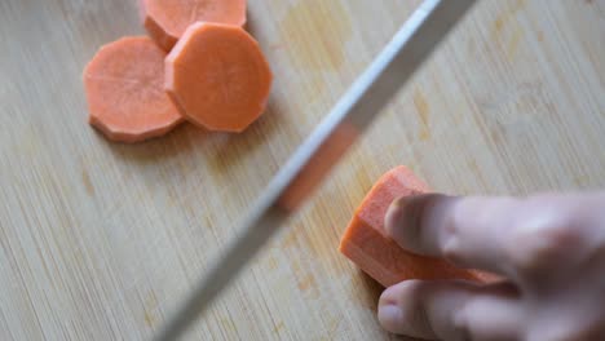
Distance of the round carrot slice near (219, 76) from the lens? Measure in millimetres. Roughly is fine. 392 mm.
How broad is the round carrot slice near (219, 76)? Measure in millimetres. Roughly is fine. That'd be about 37 mm.
